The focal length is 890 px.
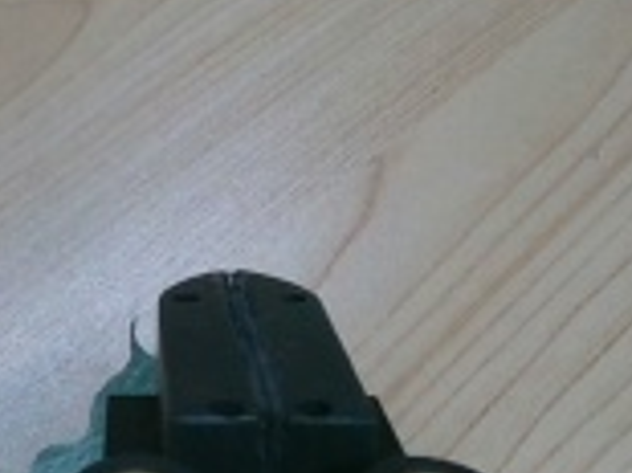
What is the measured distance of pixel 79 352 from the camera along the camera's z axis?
0.431 feet

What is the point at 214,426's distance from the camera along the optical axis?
0.080 m

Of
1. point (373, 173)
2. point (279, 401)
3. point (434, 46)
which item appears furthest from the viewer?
point (434, 46)

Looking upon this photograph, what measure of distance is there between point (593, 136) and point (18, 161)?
10.9cm

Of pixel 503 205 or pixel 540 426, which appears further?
pixel 503 205

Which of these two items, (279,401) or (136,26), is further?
(136,26)

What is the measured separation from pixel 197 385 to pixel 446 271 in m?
0.081

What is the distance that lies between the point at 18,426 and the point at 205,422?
55 mm

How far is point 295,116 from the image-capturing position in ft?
0.549

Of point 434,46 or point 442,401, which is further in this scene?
point 434,46

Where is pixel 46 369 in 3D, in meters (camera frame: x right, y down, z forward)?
(-0.041, 0.020, 0.128)

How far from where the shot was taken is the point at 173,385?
85 millimetres

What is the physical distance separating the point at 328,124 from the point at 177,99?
0.093ft

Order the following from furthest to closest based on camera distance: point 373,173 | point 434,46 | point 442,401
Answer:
point 434,46 → point 373,173 → point 442,401

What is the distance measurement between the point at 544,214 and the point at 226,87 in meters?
0.062

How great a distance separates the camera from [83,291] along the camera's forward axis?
0.137 meters

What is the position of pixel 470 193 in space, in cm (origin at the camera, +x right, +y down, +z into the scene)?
(2.7, -0.7, 16.8)

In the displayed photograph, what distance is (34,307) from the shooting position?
0.133m

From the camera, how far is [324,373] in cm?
9.0

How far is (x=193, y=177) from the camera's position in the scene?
15.4 cm

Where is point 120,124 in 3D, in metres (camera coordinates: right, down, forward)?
(-0.035, -0.020, 0.156)

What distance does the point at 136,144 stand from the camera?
0.507ft
